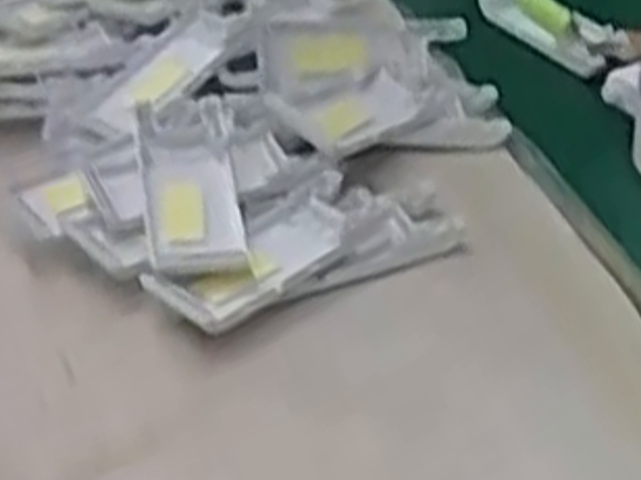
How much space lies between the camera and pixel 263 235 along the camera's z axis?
0.573 m

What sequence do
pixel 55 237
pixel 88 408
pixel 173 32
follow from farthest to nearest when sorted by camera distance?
pixel 173 32 → pixel 55 237 → pixel 88 408

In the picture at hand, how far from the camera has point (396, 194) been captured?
602 millimetres

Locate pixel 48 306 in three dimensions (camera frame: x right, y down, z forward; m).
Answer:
(-0.109, 0.027, 0.562)

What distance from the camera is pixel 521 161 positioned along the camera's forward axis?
2.121 feet

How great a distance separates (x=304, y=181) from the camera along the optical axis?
597 millimetres

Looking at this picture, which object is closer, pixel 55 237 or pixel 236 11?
pixel 55 237

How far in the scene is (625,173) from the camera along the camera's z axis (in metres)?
0.655

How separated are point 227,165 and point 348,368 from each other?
0.379 ft

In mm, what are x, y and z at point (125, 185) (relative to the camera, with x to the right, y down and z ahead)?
(-83, -23, 597)

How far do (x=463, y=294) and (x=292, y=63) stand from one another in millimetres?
161

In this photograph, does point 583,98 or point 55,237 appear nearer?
point 55,237

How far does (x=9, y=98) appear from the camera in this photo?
2.207 ft

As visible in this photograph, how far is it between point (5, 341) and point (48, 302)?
1.14 inches

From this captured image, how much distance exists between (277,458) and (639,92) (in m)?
0.265

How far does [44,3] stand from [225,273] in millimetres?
225

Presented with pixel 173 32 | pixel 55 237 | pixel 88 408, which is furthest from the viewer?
pixel 173 32

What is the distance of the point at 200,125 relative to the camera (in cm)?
61.2

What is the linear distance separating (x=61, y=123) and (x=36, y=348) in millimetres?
142

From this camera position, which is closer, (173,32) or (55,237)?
(55,237)

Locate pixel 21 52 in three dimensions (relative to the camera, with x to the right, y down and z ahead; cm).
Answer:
(-14.4, -9.0, 68.3)

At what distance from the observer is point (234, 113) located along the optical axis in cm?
63.2

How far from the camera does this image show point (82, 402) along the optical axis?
52.0cm
